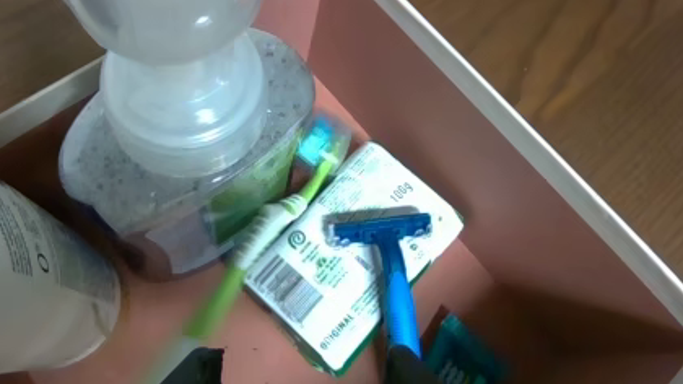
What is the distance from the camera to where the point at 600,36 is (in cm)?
32.0

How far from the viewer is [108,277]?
17.9cm

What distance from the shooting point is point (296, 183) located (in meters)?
0.220

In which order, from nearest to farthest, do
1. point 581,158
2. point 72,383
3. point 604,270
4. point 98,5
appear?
point 98,5, point 604,270, point 72,383, point 581,158

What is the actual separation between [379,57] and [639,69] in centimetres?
18.6

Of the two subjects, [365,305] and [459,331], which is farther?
[459,331]

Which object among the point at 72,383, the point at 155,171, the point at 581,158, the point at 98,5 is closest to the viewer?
the point at 98,5

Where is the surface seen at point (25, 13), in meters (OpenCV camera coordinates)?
(-0.166, -0.093, 0.260)

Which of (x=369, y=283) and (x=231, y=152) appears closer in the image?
(x=231, y=152)

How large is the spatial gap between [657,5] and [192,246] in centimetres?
31.7

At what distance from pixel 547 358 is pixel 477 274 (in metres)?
0.047

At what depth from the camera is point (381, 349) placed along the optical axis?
0.751 feet

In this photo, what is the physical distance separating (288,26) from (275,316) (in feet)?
0.401

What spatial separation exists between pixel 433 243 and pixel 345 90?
8.3 cm

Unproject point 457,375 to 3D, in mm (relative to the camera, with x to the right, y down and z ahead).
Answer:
(49, 78, 230)

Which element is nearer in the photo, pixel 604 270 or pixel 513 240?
pixel 604 270

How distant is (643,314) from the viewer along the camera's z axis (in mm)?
185

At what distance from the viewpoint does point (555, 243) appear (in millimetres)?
200

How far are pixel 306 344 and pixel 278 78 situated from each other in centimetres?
10.7

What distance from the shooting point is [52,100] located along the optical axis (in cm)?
16.1

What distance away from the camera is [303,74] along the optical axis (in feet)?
0.540

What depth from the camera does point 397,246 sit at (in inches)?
8.42

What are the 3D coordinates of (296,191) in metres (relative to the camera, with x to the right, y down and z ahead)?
(-0.019, 0.000, 0.220)
